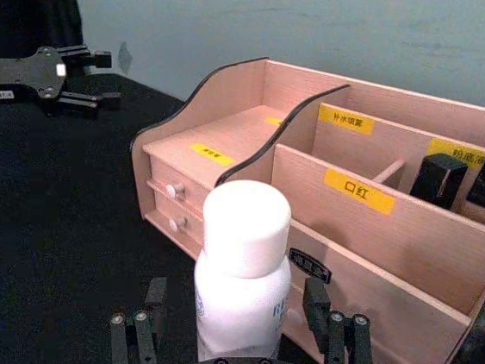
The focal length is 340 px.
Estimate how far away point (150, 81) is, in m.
0.75
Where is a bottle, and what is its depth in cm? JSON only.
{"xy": [243, 259], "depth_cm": 12.9}
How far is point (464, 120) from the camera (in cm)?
26.5
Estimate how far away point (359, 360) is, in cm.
11.8
